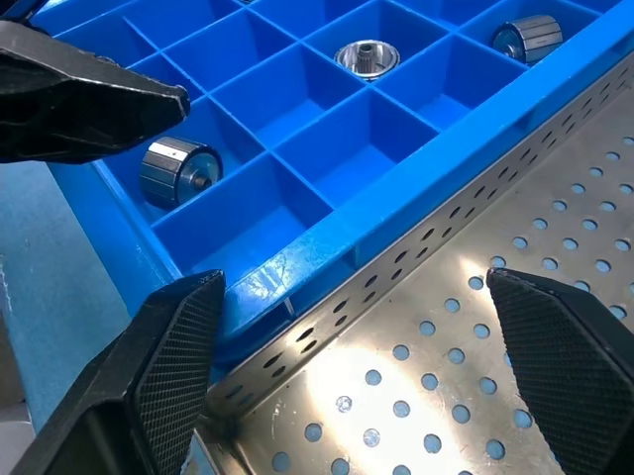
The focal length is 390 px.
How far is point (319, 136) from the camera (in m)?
0.18
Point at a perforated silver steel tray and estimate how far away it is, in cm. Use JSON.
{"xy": [390, 381], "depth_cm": 15.4}
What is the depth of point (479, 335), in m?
0.16
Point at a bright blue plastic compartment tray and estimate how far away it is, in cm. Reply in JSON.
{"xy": [338, 160], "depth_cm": 19.9}
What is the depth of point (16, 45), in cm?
7.6
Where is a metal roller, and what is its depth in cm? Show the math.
Location: (179, 168)
Opposite edges: (142, 190), (208, 146)
Apparent span = sqrt((208 - 142)**2 + (190 - 146)**2) = 79 px
Actual span ~ 3.6 cm
Distance = focal length * actual span / apparent span = 390 * 3.6 / 79 = 17.8 cm
